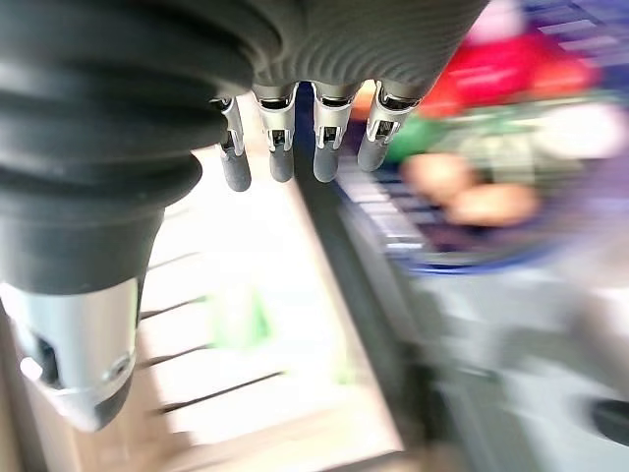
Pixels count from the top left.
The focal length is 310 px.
1. Depth-wise, which is further back, point 520,147 or point 229,428?
Point 229,428
2. What's the camera's distance to point 119,82 in metres?
~0.045 m
3. Estimate depth: point 369,401. Measure in metres.
~0.369 m
4. What's the length of the vector from point 174,373 to point 179,447 in metres?
~0.115 m
5. From this vantage point, how far off is point 179,447 in metres?
~0.508 m
6. For this image, determine the depth of point 174,373. Measure in metres.
~0.533 m
7. Estimate, in the real 3D scene, the distance from point 145,362 to point 229,428. Measure in metres.
~0.182 m
8. Judge whether point 145,362 lies more than 0.7 m away from the camera. Reply YES or NO.
NO
